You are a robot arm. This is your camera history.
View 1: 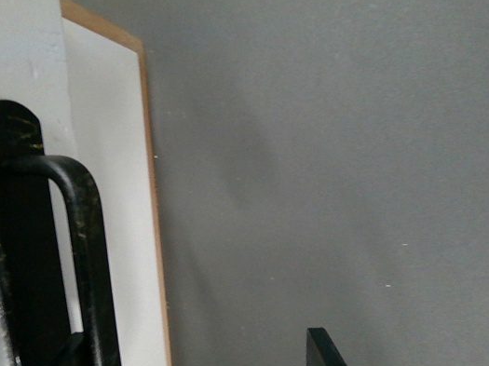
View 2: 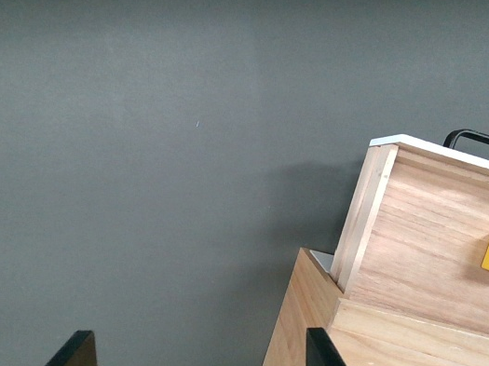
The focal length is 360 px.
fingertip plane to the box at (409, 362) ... 22.2 centimeters.
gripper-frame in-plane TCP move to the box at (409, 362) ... Right: 21.3 centimeters; down: 11.8 centimeters.
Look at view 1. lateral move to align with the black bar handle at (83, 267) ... Left: 3.9 centimeters.
